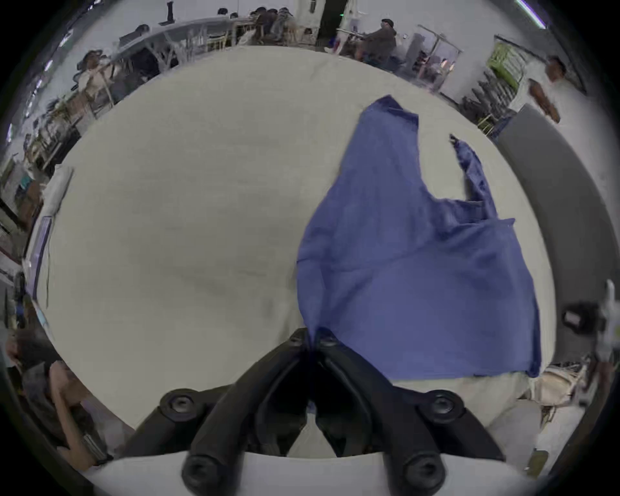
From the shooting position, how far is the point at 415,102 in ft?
1.42

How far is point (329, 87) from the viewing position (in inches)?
12.61

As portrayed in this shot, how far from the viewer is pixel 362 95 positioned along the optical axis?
0.34m

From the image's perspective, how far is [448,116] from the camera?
50.2cm
